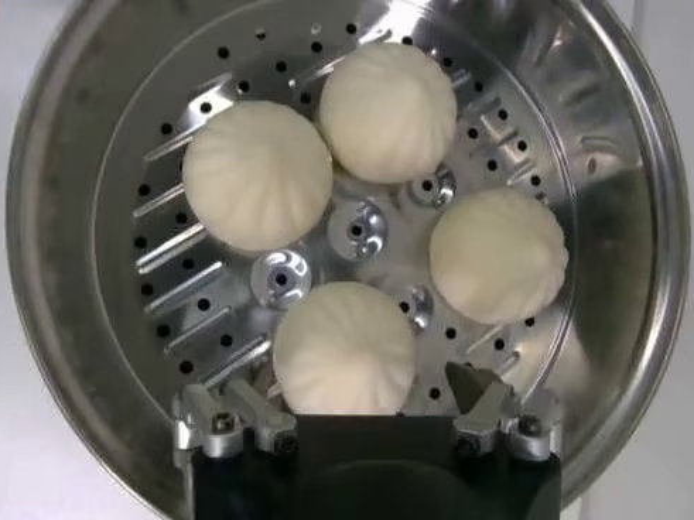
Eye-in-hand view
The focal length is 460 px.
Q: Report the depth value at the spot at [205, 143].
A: approx. 0.226 m
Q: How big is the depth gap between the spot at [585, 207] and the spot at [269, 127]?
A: approx. 0.052 m
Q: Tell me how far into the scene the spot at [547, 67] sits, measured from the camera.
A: approx. 0.270 m
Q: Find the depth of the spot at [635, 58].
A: approx. 0.233 m
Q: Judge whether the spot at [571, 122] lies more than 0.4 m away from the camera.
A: no
